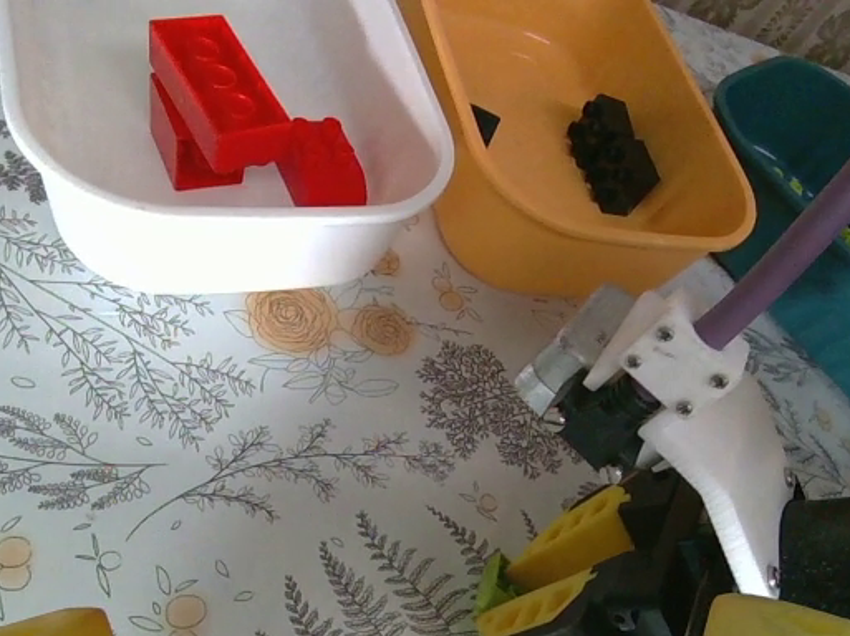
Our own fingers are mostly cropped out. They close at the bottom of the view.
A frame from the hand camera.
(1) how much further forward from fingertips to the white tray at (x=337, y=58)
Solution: Roughly 12.7 inches ahead of the tips.
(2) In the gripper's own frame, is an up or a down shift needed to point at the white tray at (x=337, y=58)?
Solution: In the gripper's frame, pointing straight at the white tray at (x=337, y=58) requires the gripper to move up.
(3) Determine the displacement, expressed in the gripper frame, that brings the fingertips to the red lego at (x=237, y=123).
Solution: 2.5 inches to the left, 2.3 inches up and 7.8 inches forward, relative to the hand.
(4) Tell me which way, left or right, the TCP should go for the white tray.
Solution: I'm going with left.
